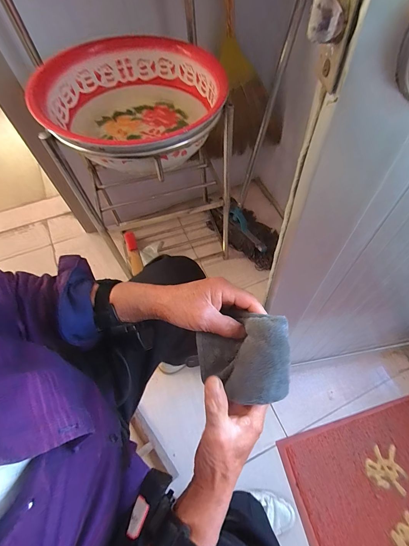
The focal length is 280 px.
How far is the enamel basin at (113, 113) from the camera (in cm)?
60.6
